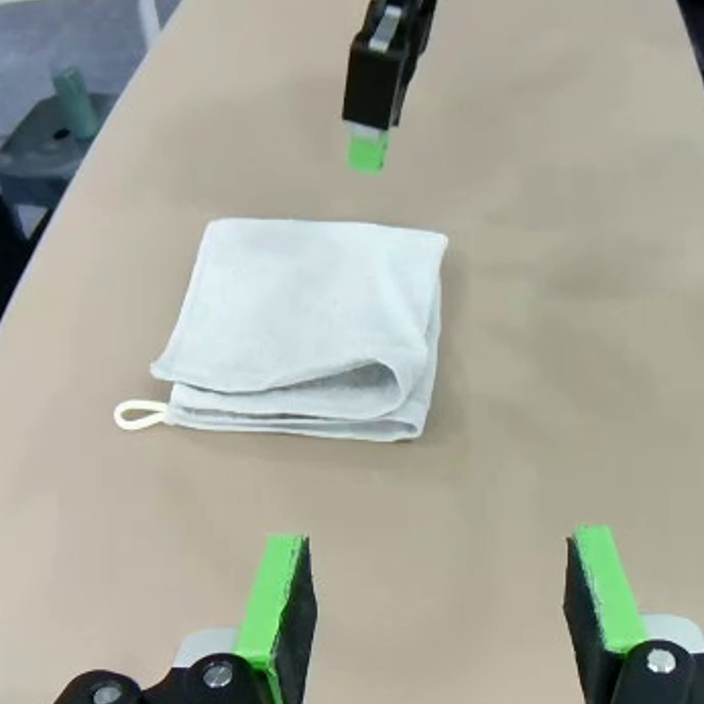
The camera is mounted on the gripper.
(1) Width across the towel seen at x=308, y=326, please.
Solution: around 19 cm
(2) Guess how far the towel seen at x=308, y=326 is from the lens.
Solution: around 52 cm
